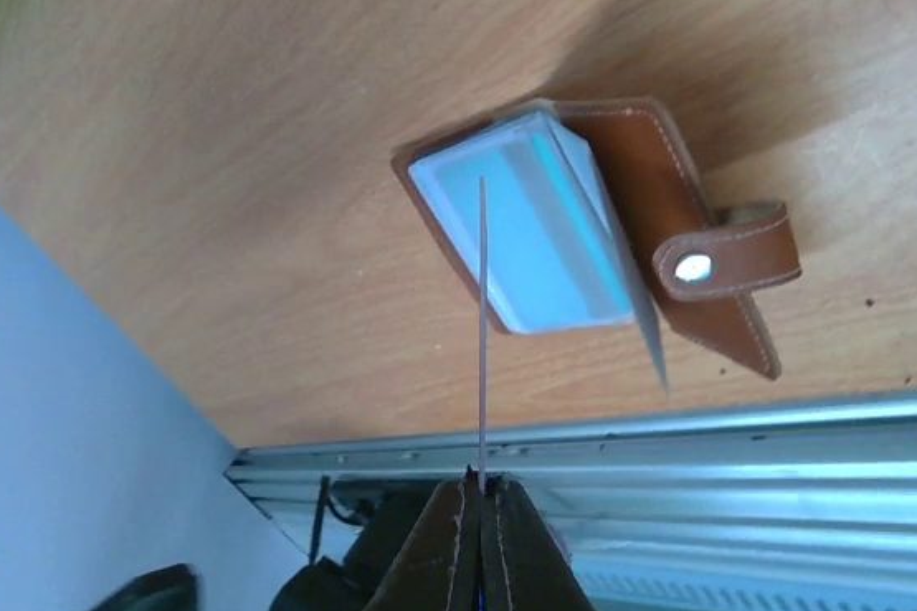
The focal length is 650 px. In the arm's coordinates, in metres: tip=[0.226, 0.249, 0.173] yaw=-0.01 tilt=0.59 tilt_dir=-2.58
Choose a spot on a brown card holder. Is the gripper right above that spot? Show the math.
Brown card holder: pixel (747, 243)
Going straight down, the gripper lands at: (743, 72)
Error right in the image ≈ 0.019 m
Error up in the image ≈ -0.019 m
Image right, in the arm's axes = (cos(yaw), sin(yaw)) = (cos(-0.01), sin(-0.01)) = (1.000, -0.010)
Image up, in the arm's axes = (-sin(yaw), cos(yaw)) = (0.010, 1.000)
Move = error right × image right + error up × image up = 0.019 × (1.000, -0.010) + (-0.019) × (0.010, 1.000) = (0.019, -0.019) m
New position = tip + move = (0.226, 0.249) + (0.019, -0.019) = (0.245, 0.230) m
Length of the move = √(0.019² + (-0.019)²) = 0.027 m
Lined up (within 0.02 m)? 0.027 ≥ 0.02, so no
